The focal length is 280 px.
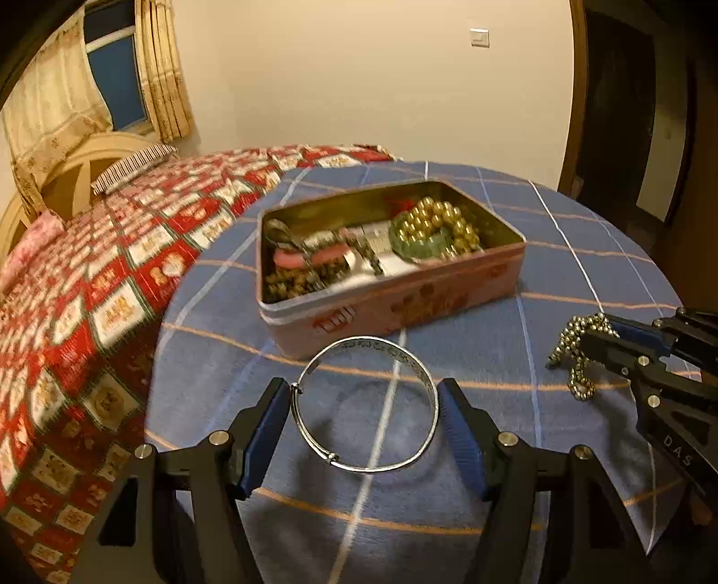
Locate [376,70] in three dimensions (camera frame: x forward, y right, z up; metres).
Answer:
(1.175, 0.090, 1.224)

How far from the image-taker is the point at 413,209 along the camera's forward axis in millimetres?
261

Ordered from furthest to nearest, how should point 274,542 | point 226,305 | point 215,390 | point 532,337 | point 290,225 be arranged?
point 290,225 → point 226,305 → point 532,337 → point 215,390 → point 274,542

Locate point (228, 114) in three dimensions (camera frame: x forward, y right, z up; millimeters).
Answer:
(1897, -1146, 1585)

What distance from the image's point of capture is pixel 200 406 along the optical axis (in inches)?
5.62

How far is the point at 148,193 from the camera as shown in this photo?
71.6 centimetres

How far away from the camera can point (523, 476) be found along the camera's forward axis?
52mm

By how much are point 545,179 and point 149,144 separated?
2506 mm

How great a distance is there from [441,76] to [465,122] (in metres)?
0.277

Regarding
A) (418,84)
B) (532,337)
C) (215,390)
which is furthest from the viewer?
(418,84)

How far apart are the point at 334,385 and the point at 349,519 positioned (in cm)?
8.3

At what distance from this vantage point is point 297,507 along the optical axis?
0.099 metres

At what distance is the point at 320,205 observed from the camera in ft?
0.909

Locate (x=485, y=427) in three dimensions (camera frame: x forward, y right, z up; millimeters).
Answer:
(77, 42, -44)

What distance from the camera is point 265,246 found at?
235 mm

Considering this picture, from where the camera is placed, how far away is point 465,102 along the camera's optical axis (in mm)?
1059

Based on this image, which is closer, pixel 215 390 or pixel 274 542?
pixel 274 542

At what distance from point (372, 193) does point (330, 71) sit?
1616mm

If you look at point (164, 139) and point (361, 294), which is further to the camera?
point (164, 139)

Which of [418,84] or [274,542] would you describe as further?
[418,84]

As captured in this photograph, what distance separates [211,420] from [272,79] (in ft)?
7.248

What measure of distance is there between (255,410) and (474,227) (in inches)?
9.93

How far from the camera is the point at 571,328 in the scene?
0.139m
